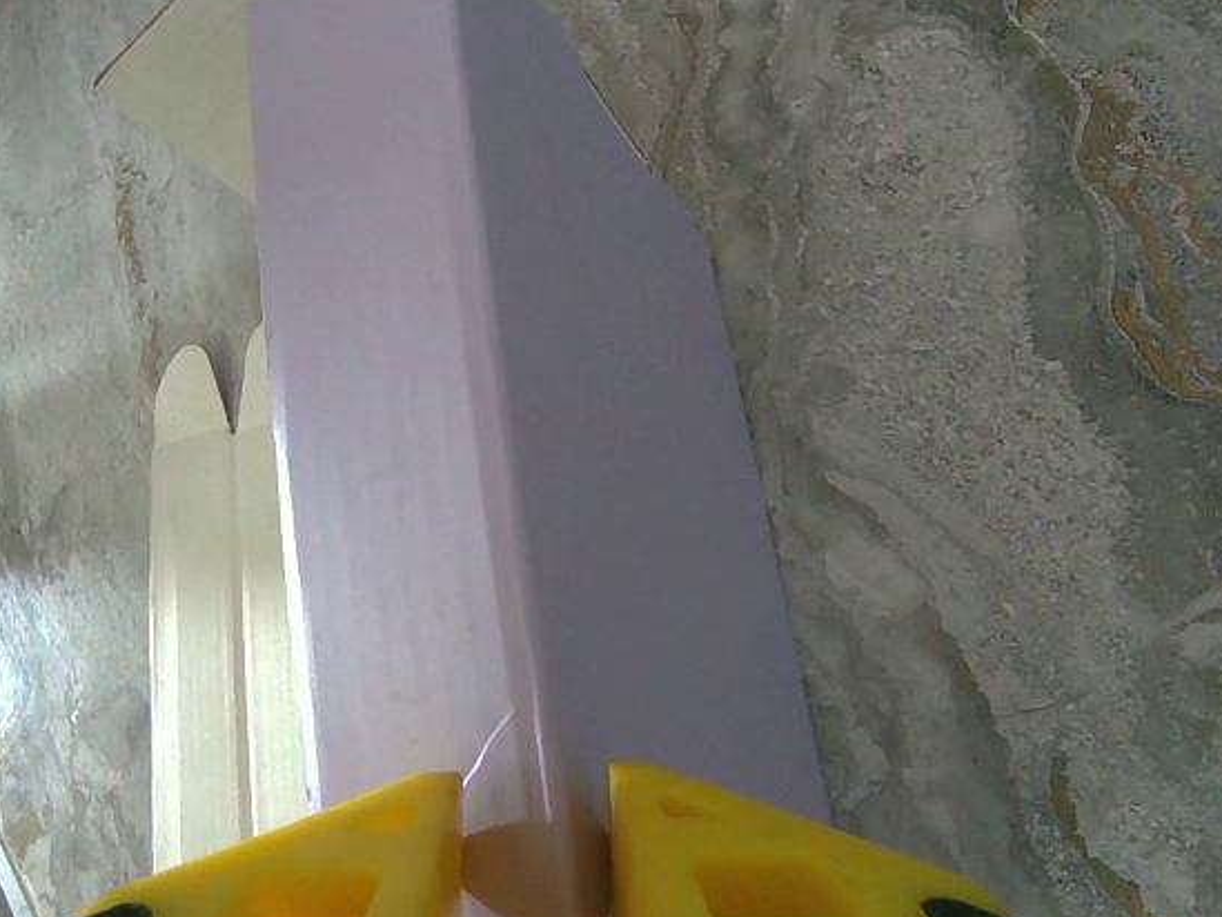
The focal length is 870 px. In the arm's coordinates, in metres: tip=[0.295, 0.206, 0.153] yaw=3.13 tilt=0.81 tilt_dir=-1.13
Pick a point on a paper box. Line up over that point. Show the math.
Paper box: at (504, 392)
Spot straight below the gripper: (538, 810)
Offset right in the picture ≈ -0.001 m
Offset up in the picture ≈ 0.046 m
Picture right, in the arm's axes = (cos(yaw), sin(yaw)) = (cos(3.13), sin(3.13)) = (-1.000, 0.012)
Picture up, in the arm's axes = (-sin(yaw), cos(yaw)) = (-0.012, -1.000)
Move = offset right · picture right + offset up · picture up = -0.001 · (-1.000, 0.012) + 0.046 · (-0.012, -1.000) = (0.000, -0.046) m
Target = tip + move = (0.295, 0.206) + (0.000, -0.046) = (0.295, 0.160) m
Distance to move = √(0.000² + (-0.046)²) = 0.046 m
Already lined up (within 0.02 m)? 0.046 ≥ 0.02, so no
